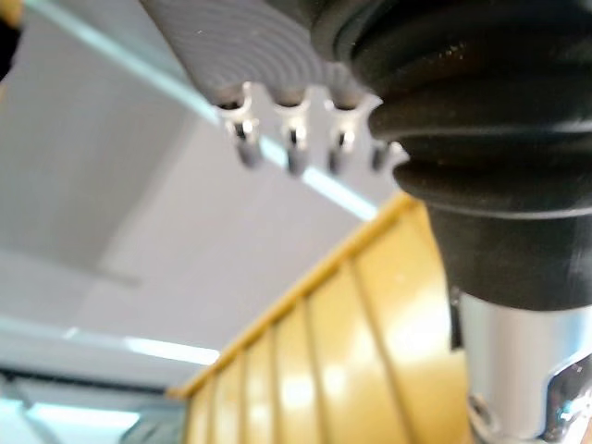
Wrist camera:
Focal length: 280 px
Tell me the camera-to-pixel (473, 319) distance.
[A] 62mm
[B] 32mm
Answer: [A]
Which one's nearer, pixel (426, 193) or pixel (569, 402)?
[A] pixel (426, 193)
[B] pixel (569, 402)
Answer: [A]
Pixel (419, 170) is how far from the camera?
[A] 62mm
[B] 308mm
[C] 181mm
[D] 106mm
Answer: [A]
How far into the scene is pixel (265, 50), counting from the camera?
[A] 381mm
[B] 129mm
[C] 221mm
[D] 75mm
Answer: [D]
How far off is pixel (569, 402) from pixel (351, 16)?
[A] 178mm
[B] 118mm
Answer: [B]
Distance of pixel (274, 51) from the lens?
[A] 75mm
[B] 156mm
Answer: [A]
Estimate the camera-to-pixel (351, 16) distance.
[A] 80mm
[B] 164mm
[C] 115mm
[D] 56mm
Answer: [D]
